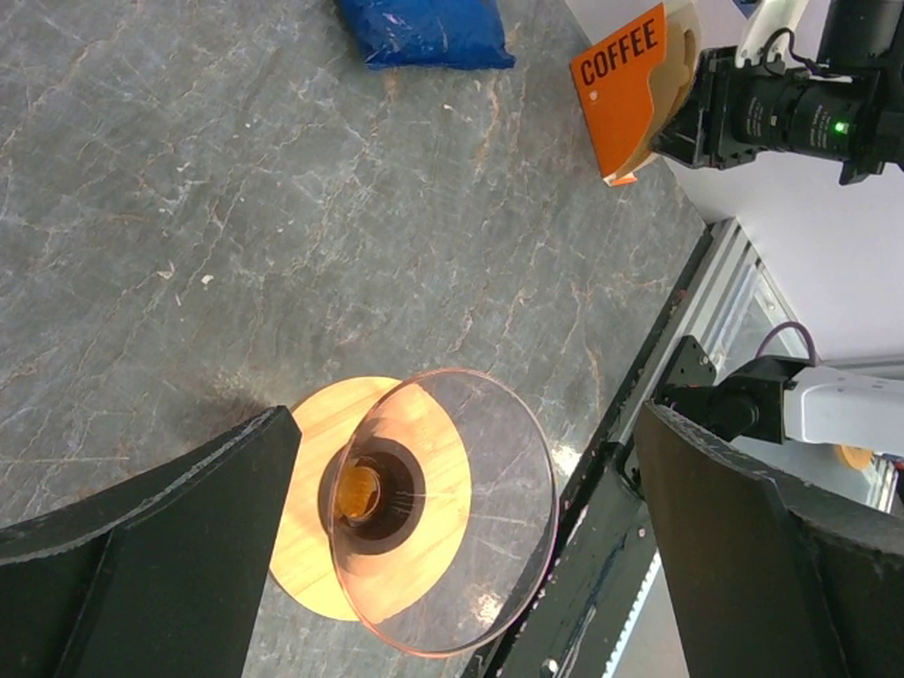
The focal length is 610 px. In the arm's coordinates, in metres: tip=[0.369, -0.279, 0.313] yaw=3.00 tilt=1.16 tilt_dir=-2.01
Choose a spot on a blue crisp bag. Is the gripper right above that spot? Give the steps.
Blue crisp bag: at (410, 31)
Where the gripper would land: (203, 440)
Error right in the image ≈ 0.117 m
Error up in the image ≈ 0.319 m
Image right, in the arm's axes = (cos(yaw), sin(yaw)) = (cos(3.00), sin(3.00)) = (-0.990, 0.141)
Image up, in the arm's axes = (-sin(yaw), cos(yaw)) = (-0.141, -0.990)
Move = error right × image right + error up × image up = 0.117 × (-0.990, 0.141) + 0.319 × (-0.141, -0.990) = (-0.161, -0.299) m
Target = tip + move = (0.369, -0.279) + (-0.161, -0.299) = (0.208, -0.578) m
Distance to move = √((-0.161)² + (-0.299)²) = 0.340 m
Lined up (within 0.02 m)? 0.340 ≥ 0.02, so no
